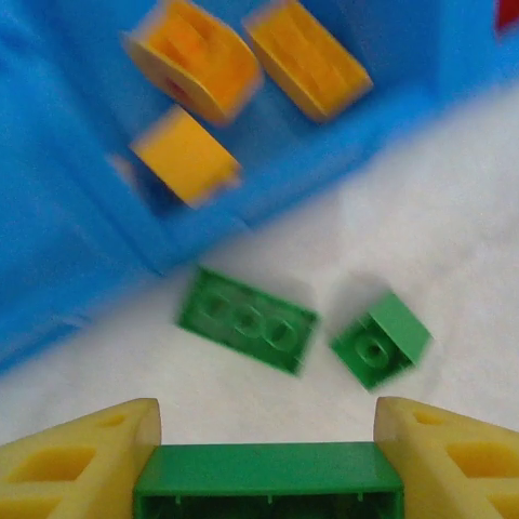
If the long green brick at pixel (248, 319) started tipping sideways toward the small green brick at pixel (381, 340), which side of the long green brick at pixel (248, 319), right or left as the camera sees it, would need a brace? right
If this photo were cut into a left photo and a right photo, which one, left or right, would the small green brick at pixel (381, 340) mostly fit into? right
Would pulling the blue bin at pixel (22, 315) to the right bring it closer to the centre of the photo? yes
